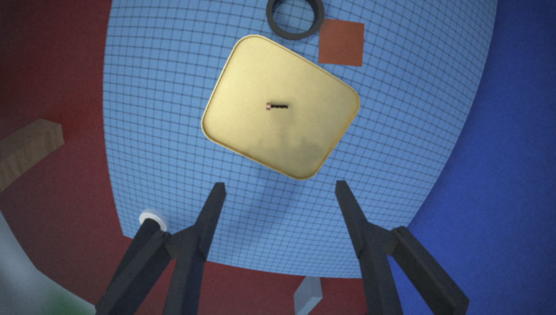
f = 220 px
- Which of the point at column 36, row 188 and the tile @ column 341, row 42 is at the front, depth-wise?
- the tile @ column 341, row 42
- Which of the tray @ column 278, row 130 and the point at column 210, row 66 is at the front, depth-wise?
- the point at column 210, row 66
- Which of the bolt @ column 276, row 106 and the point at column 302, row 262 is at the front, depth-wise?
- the bolt @ column 276, row 106
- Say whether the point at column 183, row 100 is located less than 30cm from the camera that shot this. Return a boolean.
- false
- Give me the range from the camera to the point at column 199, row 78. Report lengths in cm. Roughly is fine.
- 39cm
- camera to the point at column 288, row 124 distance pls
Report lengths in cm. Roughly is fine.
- 44cm
